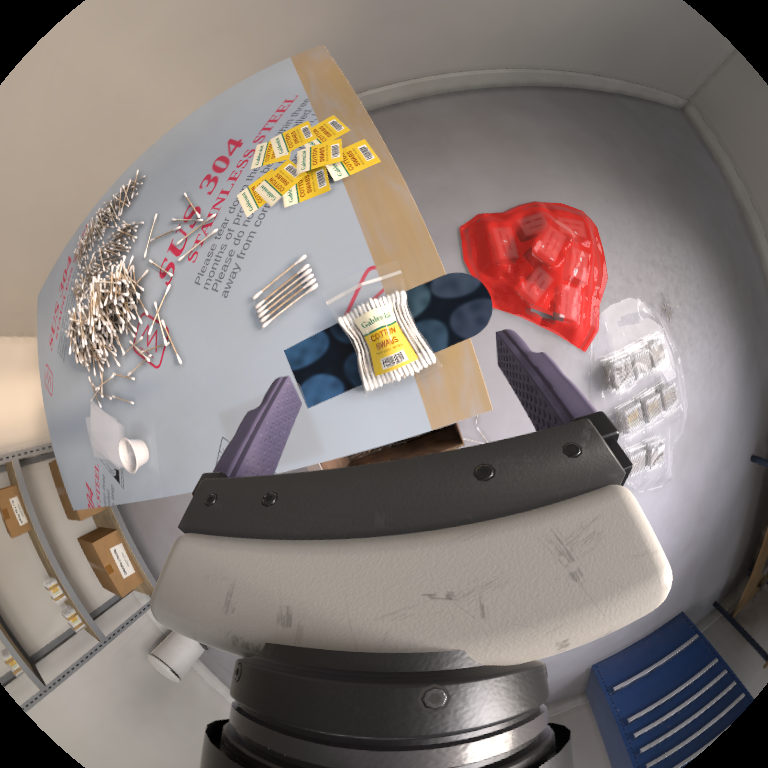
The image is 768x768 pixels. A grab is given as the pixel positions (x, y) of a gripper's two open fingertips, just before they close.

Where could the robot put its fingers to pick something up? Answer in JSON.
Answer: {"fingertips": [[132, 428], [147, 475]]}

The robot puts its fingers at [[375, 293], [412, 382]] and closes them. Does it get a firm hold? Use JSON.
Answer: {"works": true}

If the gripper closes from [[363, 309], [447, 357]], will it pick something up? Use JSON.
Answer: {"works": false, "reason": "finger_hits_object"}

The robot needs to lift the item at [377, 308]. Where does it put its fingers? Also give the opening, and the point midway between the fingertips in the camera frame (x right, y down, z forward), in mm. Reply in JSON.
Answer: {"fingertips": [[360, 300], [412, 382]], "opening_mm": 90, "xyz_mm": [2, -40, 267]}

